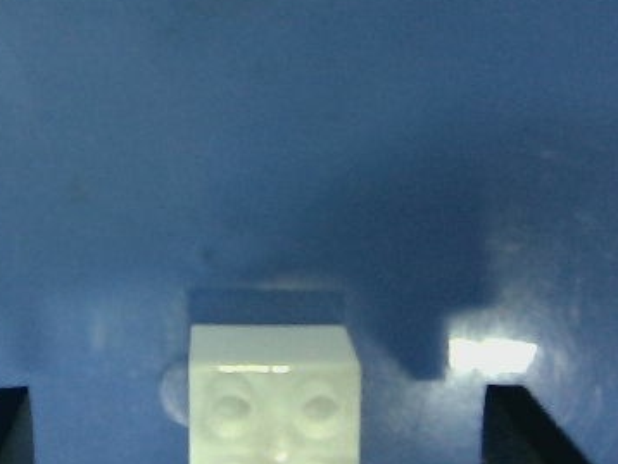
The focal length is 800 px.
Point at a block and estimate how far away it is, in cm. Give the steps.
Pixel: (273, 388)
Endpoints: (190, 423), (359, 423)
Size in pixels = 359 - 190 = 169 px
Physical size ~ 3.2 cm
Distance from the camera = focal length * physical size / size in pixels = 800 * 3.2 / 169 = 15.1 cm
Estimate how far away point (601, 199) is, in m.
0.164
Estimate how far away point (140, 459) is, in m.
0.176
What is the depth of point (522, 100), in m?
0.162
